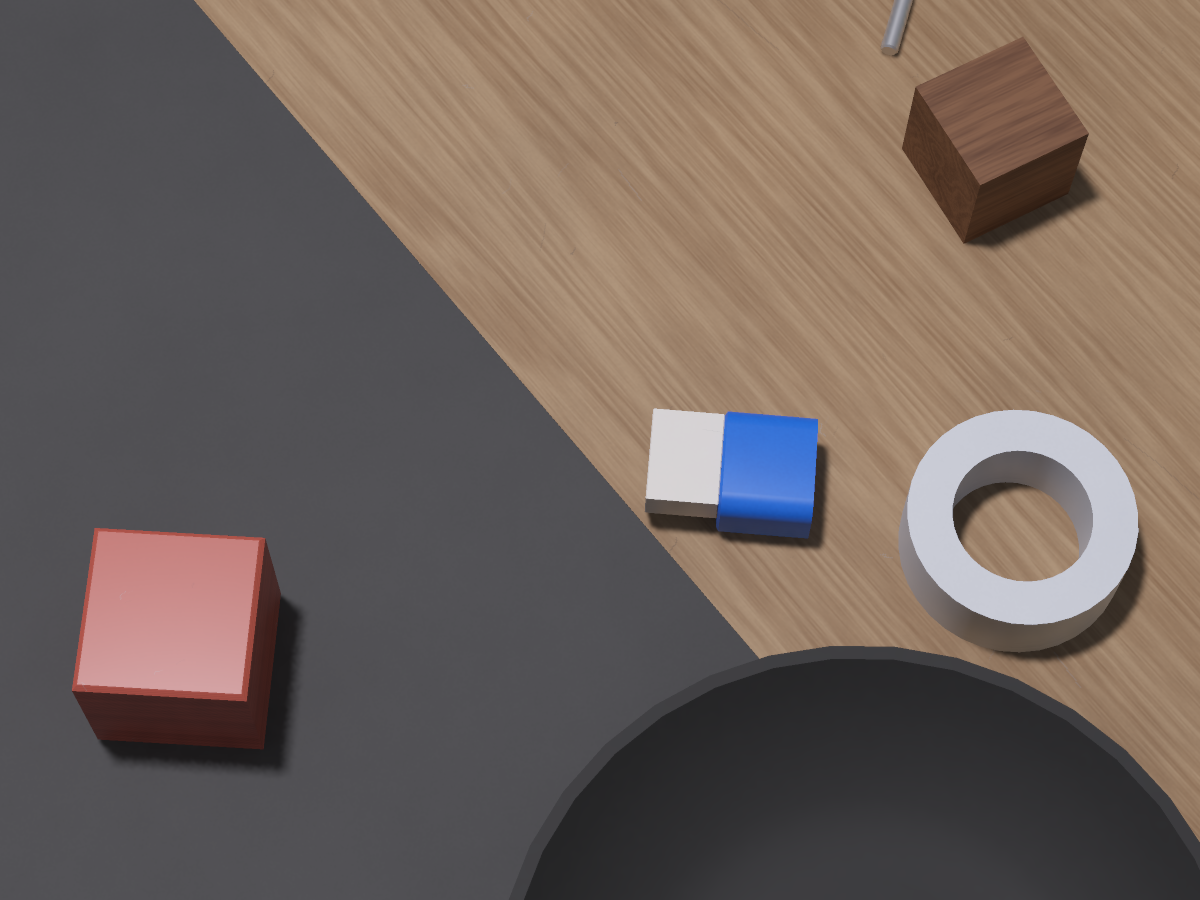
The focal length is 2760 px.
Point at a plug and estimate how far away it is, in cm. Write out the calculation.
Pixel: (734, 470)
Edge pixels: (648, 465), (814, 478)
Apparent size = √((814 − 648)² + (478 − 465)²) = 167 px
Actual size ≈ 3.8 cm
Distance from the camera = focal length × actual size / apparent size = 2760 × 3.8 / 167 = 62.8 cm
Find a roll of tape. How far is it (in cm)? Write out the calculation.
Pixel: (1045, 468)
Edge pixels: (972, 642), (1061, 419)
Apparent size = √((1061 − 972)² + (642 − 419)²) = 240 px
Actual size ≈ 5.5 cm
Distance from the camera = focal length × actual size / apparent size = 2760 × 5.5 / 240 = 63.2 cm
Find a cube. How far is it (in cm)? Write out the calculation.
Pixel: (993, 139)
Edge pixels: (919, 175), (1068, 103)
Apparent size = √((1068 − 919)² + (175 − 103)²) = 165 px
Actual size ≈ 4.2 cm
Distance from the camera = focal length × actual size / apparent size = 2760 × 4.2 / 165 = 70.3 cm
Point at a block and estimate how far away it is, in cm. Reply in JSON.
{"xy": [178, 638], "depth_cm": 59.5}
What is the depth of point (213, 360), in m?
0.662
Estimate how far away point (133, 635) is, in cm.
59.5
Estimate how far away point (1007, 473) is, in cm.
64.7
